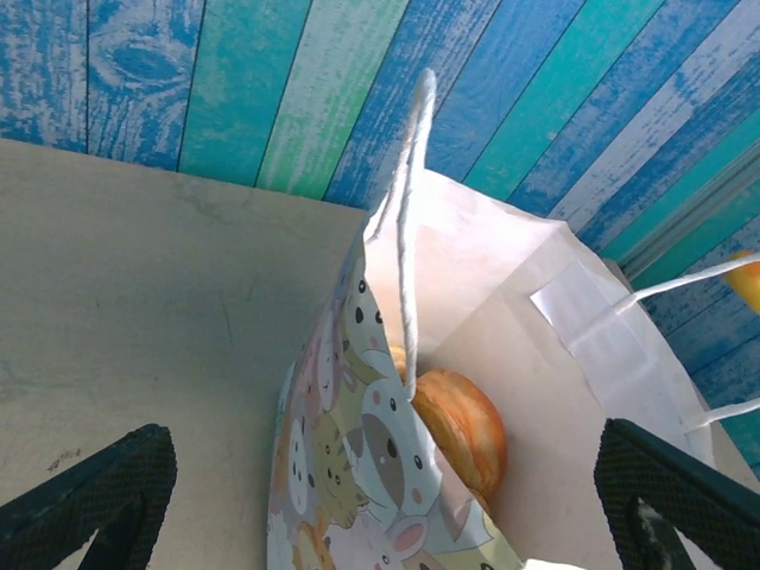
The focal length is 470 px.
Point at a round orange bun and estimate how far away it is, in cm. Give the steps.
Location: (460, 416)
Edges: (431, 372), (501, 480)
Span in pixels = sqrt((501 - 431)**2 + (480 - 372)**2) = 129 px
Physical span ~ 8.2 cm
Distance from the camera = focal length * physical span / span in pixels = 470 * 8.2 / 129 = 29.9 cm
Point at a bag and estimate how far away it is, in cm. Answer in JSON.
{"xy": [365, 493], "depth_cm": 18.2}
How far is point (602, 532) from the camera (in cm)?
23.7
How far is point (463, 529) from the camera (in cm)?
14.0
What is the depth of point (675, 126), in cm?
68.6
